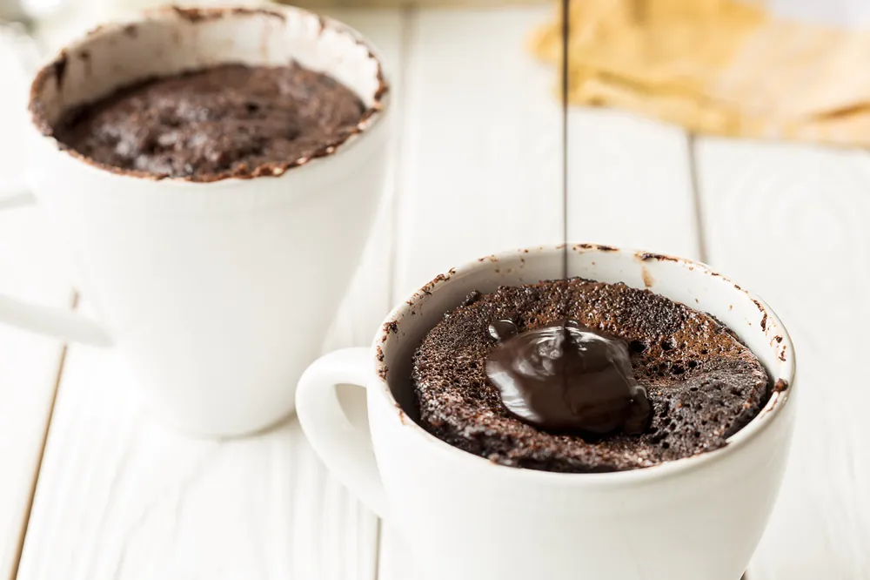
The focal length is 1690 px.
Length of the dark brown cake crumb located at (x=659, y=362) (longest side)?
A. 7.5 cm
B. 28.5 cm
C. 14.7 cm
A
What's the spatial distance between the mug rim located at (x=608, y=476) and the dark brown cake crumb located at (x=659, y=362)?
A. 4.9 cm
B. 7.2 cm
A
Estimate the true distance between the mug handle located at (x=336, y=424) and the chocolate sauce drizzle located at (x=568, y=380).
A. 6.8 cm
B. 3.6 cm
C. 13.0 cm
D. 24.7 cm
A
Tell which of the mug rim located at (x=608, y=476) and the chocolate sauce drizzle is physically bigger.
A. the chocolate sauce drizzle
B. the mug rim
B
